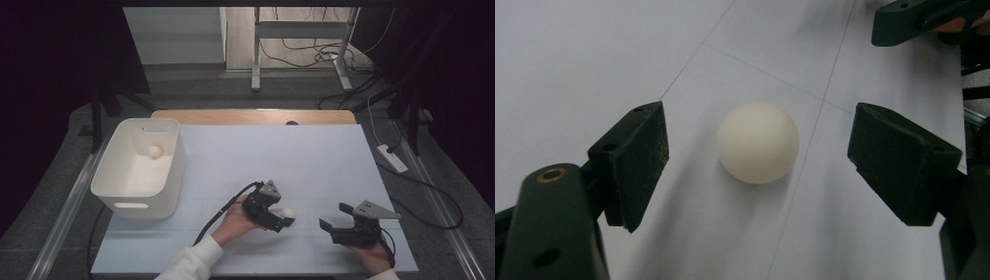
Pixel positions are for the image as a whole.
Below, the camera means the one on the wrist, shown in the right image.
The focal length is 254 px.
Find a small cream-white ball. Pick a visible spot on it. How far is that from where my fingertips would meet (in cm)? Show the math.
Where the fingertips would meet: pixel (753, 128), depth: about 10.8 cm
Small cream-white ball: pixel (758, 142), depth: about 10.8 cm
Forward = object depth - fingertip depth = 10.8 - 10.8 = 0.0 cm
Right of the fingertips: about 0.2 cm
Down from the fingertips: about 0.6 cm
Distance = sqrt(forward^2 + right^2 + down^2) = sqrt(0.0^2 + 0.2^2 + 0.6^2) = 0.6 cm
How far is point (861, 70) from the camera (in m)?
0.196
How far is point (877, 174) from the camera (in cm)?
9.3
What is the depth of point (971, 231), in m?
0.062
